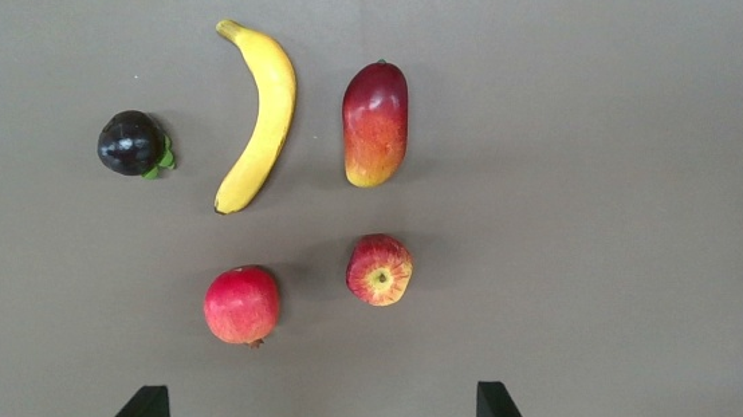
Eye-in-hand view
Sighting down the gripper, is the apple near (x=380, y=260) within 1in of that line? No.
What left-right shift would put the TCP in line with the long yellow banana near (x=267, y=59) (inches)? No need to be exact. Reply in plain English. For the fingers to line up with the long yellow banana near (x=267, y=59), the hand should shift 3in to the left.
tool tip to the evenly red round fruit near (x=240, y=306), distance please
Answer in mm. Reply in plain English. Distance from the claw tips to the evenly red round fruit near (x=240, y=306) is estimated at 372mm.
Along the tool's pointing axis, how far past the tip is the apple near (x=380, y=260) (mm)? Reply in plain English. The along-axis distance from the fingertips to the apple near (x=380, y=260) works out to 352mm.
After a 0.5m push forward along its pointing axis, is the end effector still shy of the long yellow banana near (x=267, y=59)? No.
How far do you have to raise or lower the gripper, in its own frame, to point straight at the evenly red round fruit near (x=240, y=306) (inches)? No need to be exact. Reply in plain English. The up/down offset of the evenly red round fruit near (x=240, y=306) from the tool axis, in the tool frame, is 3in down.
